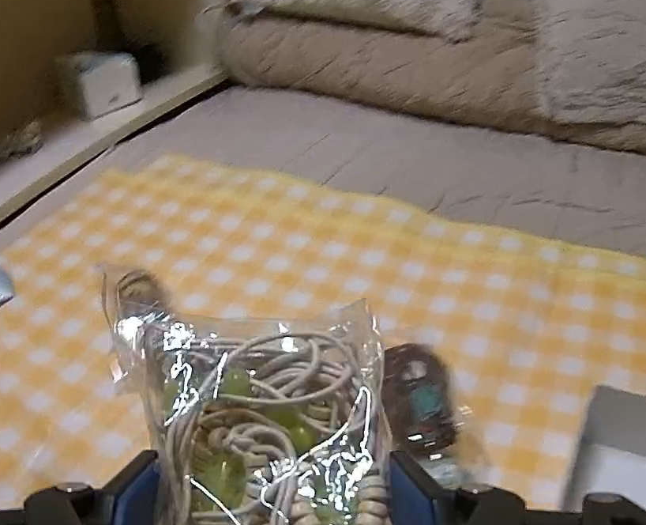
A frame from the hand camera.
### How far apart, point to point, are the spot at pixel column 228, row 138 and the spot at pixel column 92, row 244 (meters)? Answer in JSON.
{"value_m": 0.276}

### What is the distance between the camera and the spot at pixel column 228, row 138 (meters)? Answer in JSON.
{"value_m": 0.782}

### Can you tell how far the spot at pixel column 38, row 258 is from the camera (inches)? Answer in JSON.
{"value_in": 21.9}

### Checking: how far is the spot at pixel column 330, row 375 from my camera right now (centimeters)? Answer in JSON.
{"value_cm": 15.4}

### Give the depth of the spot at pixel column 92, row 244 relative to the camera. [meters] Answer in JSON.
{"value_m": 0.577}

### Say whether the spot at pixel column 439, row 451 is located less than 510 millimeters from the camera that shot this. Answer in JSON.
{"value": true}

